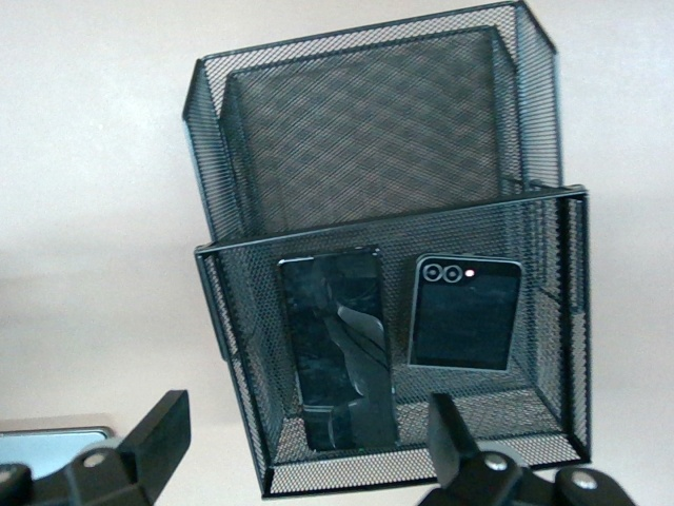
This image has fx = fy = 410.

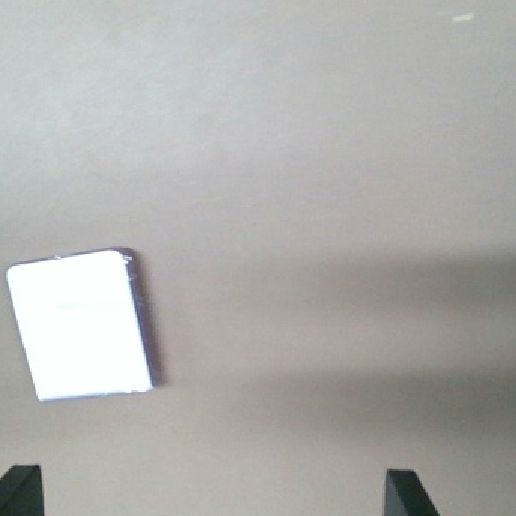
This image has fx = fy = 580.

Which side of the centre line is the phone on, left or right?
Left
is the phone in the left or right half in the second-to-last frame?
Right
